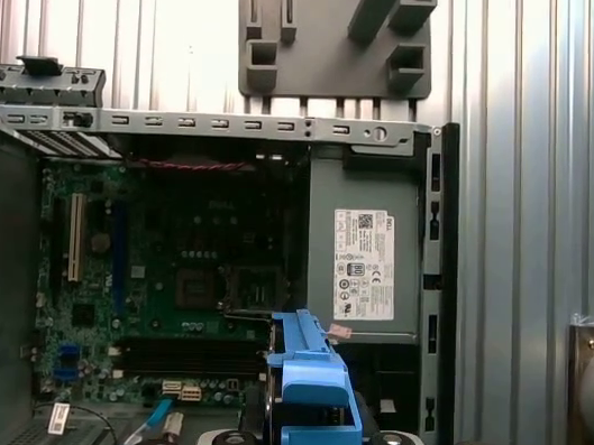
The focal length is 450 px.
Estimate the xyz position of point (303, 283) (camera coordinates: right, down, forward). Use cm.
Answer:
(0.5, 4.5, 32.8)

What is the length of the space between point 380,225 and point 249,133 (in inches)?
4.34

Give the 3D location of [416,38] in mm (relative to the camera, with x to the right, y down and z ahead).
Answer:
(127, -197, 491)

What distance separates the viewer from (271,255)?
440 millimetres

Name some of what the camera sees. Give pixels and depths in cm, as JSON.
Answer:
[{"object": "motherboard", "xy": [184, 290], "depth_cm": 43.4}]

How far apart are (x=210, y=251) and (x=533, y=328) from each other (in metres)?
0.354

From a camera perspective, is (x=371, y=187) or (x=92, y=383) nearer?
(x=371, y=187)

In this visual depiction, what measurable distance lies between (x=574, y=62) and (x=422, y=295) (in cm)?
38.0

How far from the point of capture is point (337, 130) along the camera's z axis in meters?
0.305

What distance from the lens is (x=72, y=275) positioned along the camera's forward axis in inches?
16.17

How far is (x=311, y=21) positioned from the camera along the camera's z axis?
1.576 ft

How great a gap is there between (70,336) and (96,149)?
7.27 inches

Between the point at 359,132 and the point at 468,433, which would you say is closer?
the point at 359,132

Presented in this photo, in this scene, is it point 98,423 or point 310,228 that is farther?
point 98,423

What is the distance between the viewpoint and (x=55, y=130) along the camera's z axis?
0.940ft

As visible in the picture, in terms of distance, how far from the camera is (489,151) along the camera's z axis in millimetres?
497

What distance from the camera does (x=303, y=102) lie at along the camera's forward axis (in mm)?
481

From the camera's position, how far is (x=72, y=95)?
0.327 meters
